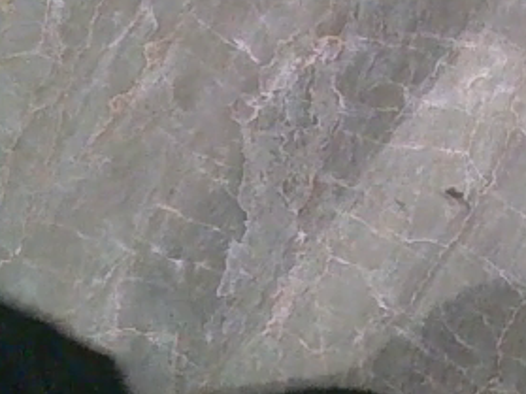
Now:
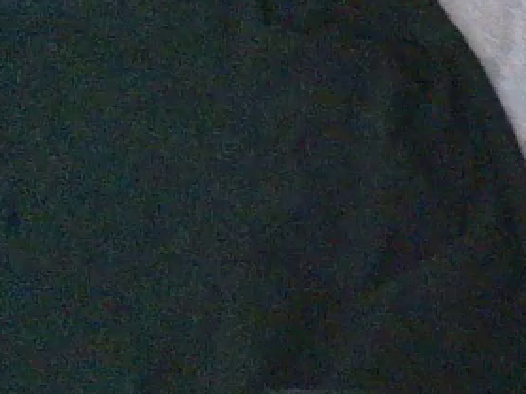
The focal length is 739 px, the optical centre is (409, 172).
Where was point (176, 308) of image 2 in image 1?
out of view
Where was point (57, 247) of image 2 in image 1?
out of view
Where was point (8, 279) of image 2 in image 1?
out of view
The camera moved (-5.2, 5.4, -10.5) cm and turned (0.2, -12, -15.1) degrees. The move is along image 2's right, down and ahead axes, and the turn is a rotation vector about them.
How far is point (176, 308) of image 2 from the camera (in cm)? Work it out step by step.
In image 1: out of view, so can't triangulate
Estimated depth ≈ 38.1 cm
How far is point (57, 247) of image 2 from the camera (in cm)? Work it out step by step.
In image 1: out of view, so can't triangulate
Estimated depth ≈ 42.9 cm
